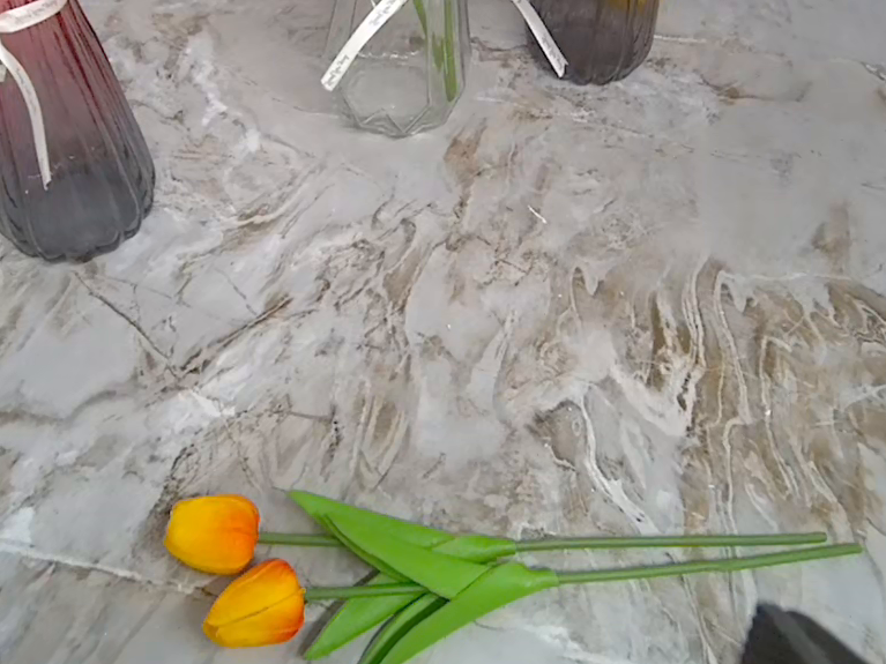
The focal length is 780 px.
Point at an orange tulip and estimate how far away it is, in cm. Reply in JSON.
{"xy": [259, 610], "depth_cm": 34.4}
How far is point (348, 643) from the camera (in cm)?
36.3
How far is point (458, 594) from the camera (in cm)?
36.3
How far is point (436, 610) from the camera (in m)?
0.37
